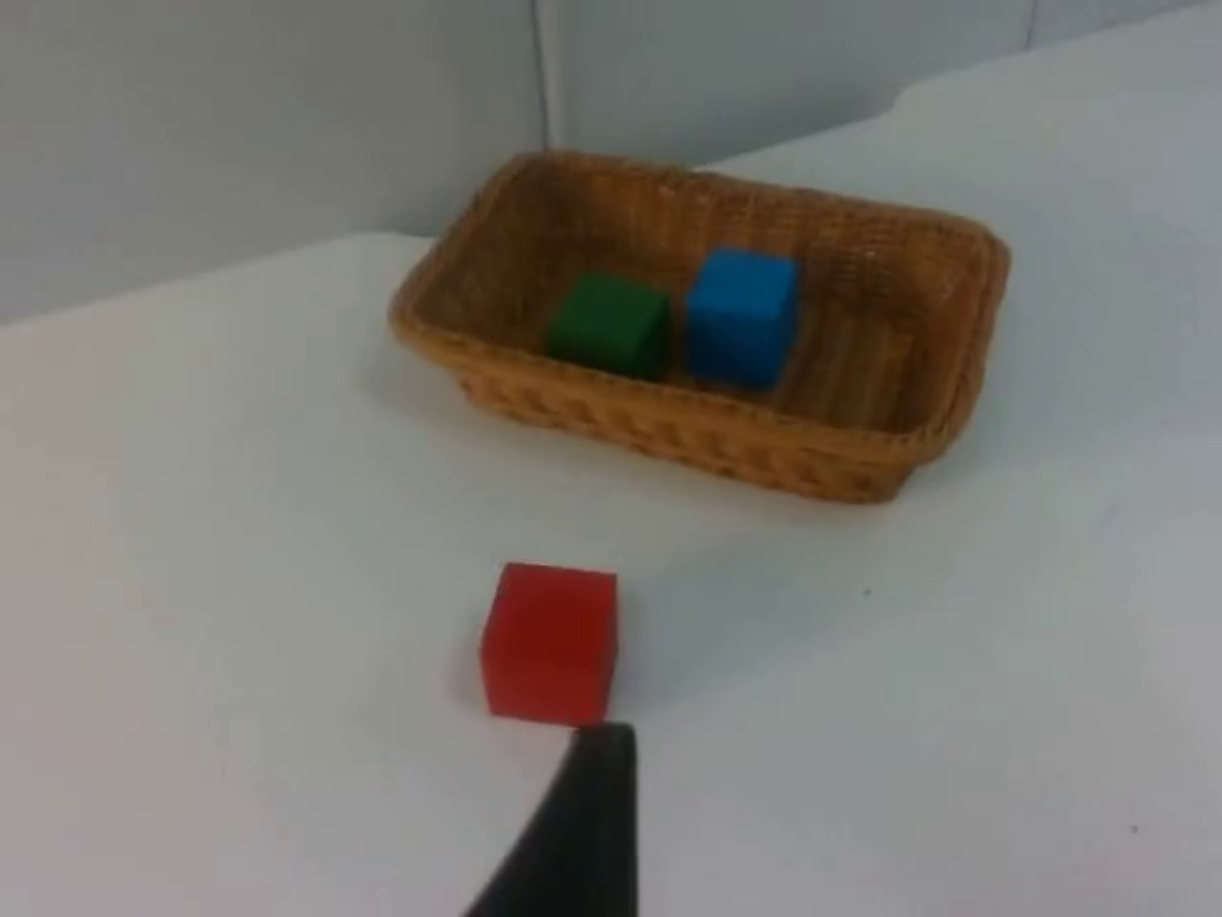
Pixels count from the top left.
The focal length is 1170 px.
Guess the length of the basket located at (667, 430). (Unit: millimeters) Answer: 296 mm.
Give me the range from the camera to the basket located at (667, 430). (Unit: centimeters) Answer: 58.3 cm.
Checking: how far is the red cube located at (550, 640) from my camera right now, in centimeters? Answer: 47.3 cm.
